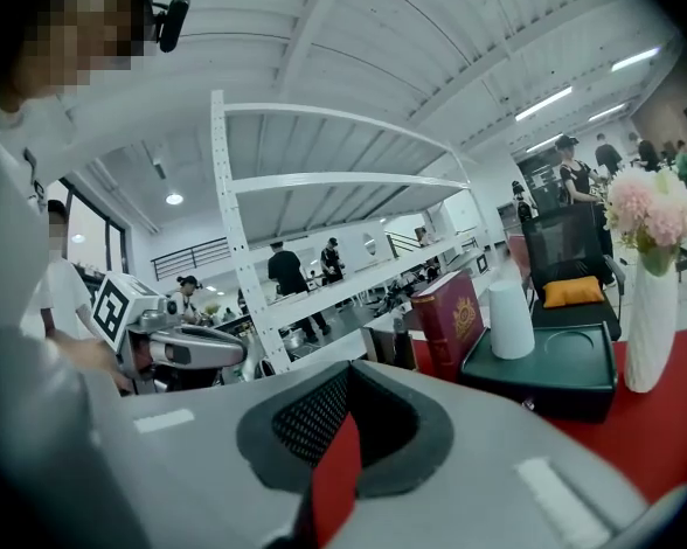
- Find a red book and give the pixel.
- <450, 319>
